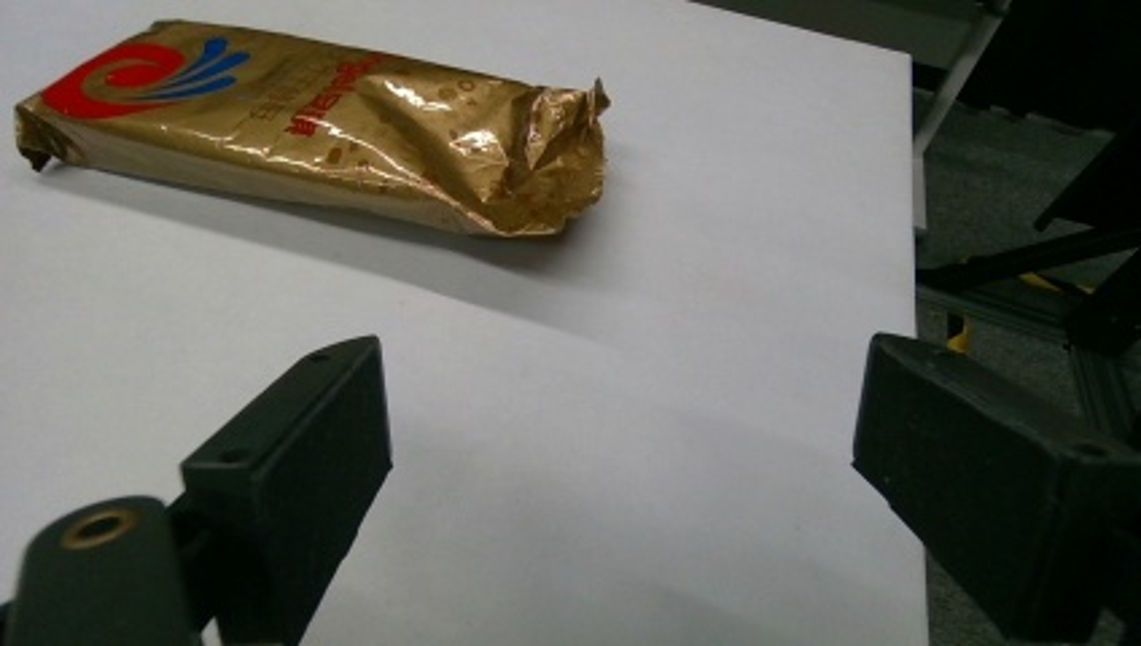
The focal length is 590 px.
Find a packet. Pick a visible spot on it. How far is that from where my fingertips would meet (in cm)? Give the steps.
Where the fingertips would meet: pixel (615, 356), depth ≈ 11.2 cm
Packet: pixel (324, 122), depth ≈ 18.0 cm
Ahead = object depth − fingertip depth = 18.0 − 11.2 = 6.8 cm
Right of the fingertips ≈ -8.5 cm
Down from the fingertips ≈ -6.8 cm
Straight-line distance = √(ahead² + right² + down²) = √(6.8² + (-8.5)² + (-6.8)²) = 12.8 cm
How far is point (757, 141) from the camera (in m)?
0.264
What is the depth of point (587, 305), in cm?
18.3
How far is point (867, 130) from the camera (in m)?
0.283
